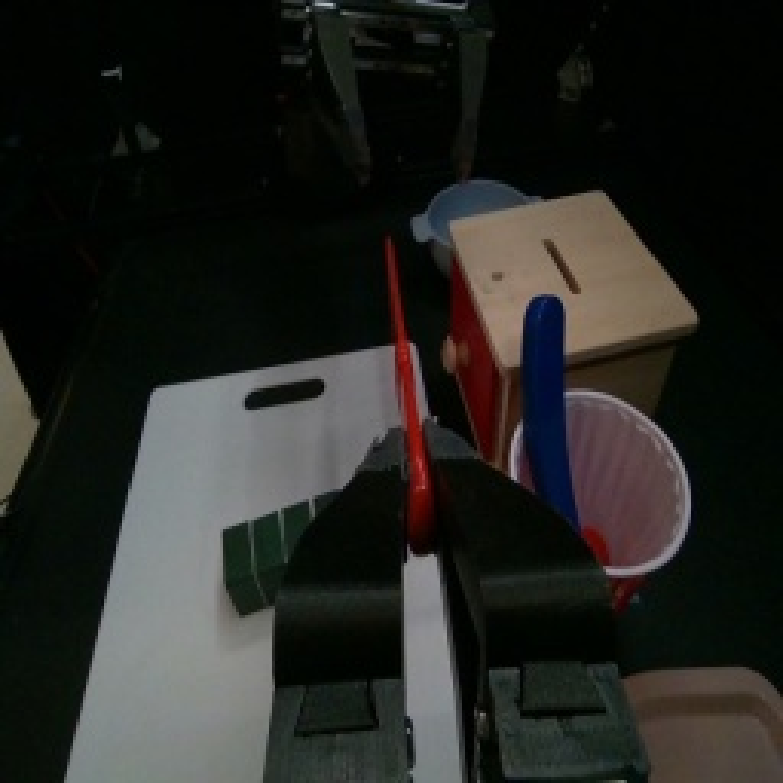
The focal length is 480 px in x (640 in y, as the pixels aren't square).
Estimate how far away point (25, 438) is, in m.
0.470
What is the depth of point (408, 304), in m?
0.553
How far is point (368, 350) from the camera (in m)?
0.511
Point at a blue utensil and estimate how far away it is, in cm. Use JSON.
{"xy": [545, 316], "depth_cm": 28.7}
